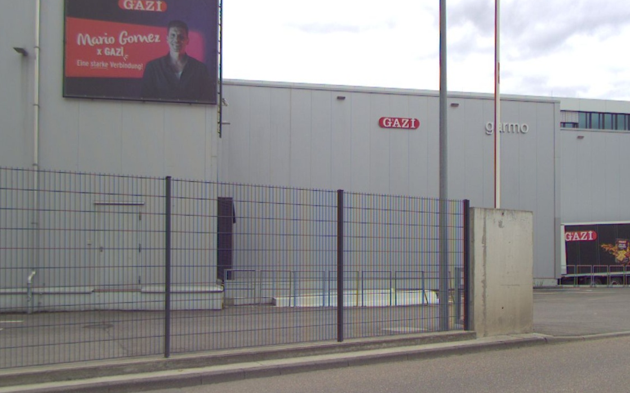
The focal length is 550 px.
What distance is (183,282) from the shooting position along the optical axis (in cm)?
1471

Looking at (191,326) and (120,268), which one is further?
(120,268)

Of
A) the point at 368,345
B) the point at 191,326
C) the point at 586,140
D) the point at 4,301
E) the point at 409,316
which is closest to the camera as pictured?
the point at 368,345

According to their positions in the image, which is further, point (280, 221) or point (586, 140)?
point (586, 140)

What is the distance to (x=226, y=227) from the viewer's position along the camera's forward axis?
73.5ft

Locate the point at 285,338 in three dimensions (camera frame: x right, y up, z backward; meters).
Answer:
(-0.45, -2.08, -8.29)

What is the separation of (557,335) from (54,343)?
26.9ft

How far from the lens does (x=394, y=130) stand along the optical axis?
93.2 feet

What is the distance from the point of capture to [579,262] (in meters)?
31.1

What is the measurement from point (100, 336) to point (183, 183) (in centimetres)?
672

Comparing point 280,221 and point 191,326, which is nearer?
point 191,326

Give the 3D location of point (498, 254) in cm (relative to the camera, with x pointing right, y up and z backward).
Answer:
(314, -96, -955)

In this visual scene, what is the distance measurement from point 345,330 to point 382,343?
1533 mm

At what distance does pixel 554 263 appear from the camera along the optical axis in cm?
2925

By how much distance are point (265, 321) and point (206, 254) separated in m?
4.43

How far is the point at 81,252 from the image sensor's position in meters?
14.4

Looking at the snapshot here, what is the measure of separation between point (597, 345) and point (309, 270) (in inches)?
753

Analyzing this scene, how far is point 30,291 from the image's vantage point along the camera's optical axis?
13.9 metres

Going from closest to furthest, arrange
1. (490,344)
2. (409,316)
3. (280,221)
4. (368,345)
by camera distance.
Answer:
(368,345) → (490,344) → (409,316) → (280,221)

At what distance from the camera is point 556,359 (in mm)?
7396

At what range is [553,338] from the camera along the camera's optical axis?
9.24 metres

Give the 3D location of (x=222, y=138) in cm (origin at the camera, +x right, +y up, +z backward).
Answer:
(-443, 267, -2683)

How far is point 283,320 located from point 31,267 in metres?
7.28
